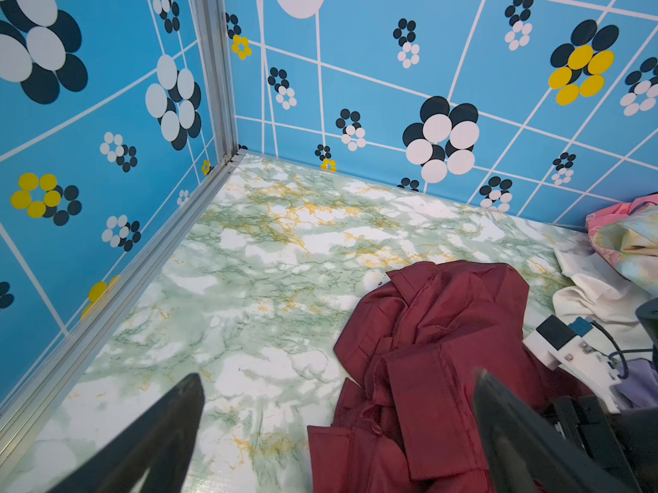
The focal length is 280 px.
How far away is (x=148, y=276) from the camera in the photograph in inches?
15.53

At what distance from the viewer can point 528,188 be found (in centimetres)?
59.9

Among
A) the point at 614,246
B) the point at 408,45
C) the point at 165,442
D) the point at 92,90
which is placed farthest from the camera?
the point at 614,246

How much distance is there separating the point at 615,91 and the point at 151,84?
0.76 m

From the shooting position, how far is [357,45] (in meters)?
0.47

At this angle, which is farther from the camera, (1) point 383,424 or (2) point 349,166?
(2) point 349,166

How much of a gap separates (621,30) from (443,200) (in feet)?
1.18

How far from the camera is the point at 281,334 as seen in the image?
368 mm

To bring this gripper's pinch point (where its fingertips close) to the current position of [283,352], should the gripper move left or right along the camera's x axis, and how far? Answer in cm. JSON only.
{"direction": "left", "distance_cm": 5.8}

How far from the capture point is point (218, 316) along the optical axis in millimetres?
371

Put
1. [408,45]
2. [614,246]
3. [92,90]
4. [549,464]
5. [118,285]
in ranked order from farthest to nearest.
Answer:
[614,246] > [408,45] > [118,285] > [92,90] > [549,464]

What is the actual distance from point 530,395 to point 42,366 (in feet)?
1.83

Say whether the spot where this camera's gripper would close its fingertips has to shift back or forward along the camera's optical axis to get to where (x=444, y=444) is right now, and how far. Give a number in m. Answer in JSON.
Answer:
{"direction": "forward", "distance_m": 0.159}

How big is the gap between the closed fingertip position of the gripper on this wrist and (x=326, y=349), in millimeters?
280

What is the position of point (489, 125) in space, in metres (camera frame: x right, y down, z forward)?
(0.316, -0.223, 0.525)

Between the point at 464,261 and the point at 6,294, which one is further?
the point at 464,261

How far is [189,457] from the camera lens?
9.8 cm

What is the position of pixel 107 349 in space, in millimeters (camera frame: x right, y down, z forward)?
(-253, 110, 329)

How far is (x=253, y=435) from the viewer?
0.983 feet

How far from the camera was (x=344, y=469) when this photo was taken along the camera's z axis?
0.869 feet

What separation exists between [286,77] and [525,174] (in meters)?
0.53

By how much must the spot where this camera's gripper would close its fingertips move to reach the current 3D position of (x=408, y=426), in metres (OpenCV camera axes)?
(0.078, 0.120, 0.184)

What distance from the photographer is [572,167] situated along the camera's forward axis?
55.3 centimetres

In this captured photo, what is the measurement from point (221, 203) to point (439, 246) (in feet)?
1.34

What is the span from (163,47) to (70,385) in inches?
16.67

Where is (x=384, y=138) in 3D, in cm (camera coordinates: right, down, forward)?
(12.0, -21.7, 57.5)

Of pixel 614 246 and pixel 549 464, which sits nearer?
pixel 549 464
